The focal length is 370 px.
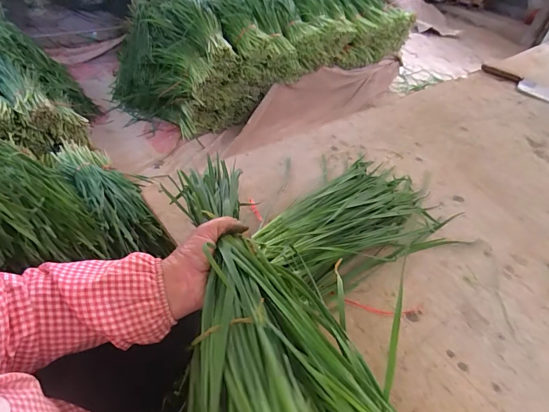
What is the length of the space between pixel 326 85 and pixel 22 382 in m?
1.523

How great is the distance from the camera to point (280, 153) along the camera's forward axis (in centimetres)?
75.2

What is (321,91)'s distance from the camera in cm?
158.7

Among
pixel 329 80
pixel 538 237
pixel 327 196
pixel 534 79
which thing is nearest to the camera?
pixel 327 196

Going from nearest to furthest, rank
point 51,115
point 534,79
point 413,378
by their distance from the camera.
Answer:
point 413,378
point 51,115
point 534,79

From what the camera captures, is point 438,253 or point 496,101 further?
point 496,101

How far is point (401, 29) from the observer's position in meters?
1.652

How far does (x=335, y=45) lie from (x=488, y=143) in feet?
2.478

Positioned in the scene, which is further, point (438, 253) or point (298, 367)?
point (438, 253)

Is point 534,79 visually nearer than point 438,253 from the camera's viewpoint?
No

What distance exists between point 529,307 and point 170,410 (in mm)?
634

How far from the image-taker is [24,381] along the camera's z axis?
0.249 metres

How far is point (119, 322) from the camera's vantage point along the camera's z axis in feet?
1.018

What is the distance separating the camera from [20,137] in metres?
0.984

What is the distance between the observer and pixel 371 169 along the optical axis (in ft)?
2.458

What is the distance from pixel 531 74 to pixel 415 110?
1.754ft

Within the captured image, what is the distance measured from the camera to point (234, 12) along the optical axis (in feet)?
4.279

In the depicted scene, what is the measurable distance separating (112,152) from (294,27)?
79.8 centimetres

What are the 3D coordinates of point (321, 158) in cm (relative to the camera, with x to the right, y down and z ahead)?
(9.3, -9.7, 77.4)

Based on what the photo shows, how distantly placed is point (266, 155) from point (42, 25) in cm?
180.2

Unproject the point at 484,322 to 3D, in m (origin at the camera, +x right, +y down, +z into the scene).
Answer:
(0.298, 0.170, 0.563)

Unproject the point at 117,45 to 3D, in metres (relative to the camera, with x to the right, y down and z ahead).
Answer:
(-0.714, -0.725, 1.600)

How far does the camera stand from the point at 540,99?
1137 mm
